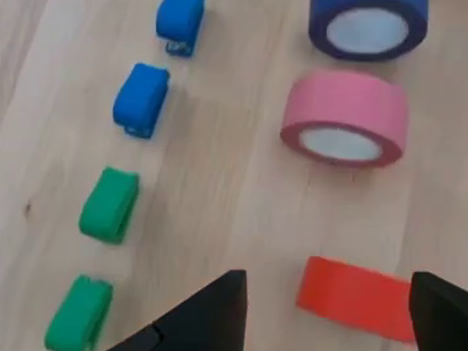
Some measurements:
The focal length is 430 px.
- Which of the orange tape roll at column 350, row 294 or the blue roll at column 367, row 11 sits with a smaller gap to the image's upper border?
a) the blue roll
b) the orange tape roll
- a
- Want the blue roll at column 367, row 11 farther from the image centre? Push it from which side, right or left?
a) left
b) right
- a
